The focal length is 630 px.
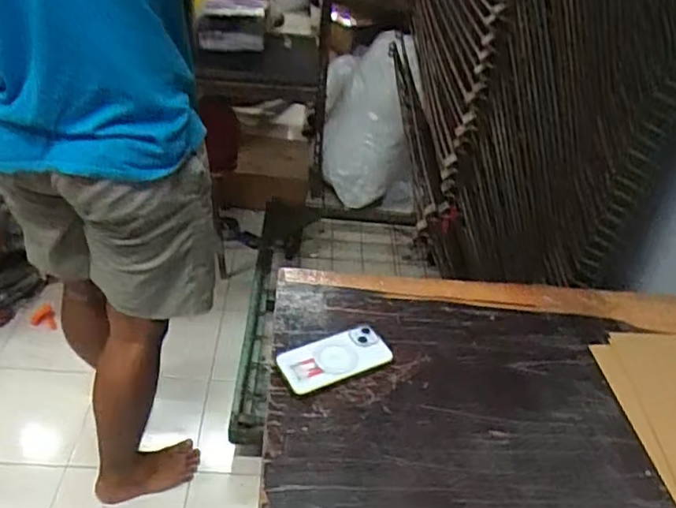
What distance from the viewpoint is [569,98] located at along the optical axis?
1.00m

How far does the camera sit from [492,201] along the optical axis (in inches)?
44.20

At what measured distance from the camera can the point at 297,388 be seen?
0.79 m

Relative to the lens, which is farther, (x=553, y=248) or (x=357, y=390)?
(x=553, y=248)

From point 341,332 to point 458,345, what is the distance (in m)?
0.17

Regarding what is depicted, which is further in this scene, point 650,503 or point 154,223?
point 154,223

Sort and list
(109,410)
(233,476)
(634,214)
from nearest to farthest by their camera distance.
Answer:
(634,214), (109,410), (233,476)

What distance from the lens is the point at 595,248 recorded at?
120.0 centimetres

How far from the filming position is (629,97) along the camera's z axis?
1.00 meters

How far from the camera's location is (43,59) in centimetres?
91.3

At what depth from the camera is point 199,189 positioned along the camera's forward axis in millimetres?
1108

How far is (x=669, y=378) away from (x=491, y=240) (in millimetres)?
417

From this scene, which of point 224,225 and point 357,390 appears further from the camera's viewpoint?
point 224,225

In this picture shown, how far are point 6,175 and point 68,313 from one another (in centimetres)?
42.0

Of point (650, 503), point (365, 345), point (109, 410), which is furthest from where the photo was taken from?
point (109, 410)

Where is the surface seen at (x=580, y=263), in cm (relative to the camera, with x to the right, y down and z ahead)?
(47.1, 1.8, 122.0)

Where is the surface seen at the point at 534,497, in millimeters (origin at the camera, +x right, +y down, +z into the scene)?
(221, 274, 706)

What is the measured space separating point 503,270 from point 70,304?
0.93 metres

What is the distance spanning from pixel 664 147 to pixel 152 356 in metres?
1.05

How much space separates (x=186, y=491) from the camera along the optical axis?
5.131 ft

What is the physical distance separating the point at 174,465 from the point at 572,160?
3.794 ft

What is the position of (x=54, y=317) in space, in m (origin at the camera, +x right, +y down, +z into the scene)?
(-0.875, 0.196, 1.937)

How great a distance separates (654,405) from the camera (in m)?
0.83
